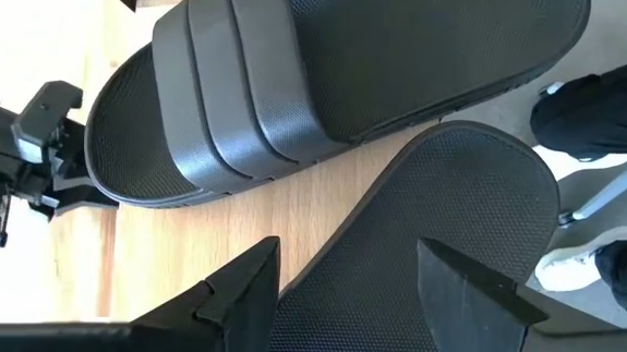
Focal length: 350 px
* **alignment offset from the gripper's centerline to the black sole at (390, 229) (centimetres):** right: 2, then down: 2
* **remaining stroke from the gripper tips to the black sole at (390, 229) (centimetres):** 6
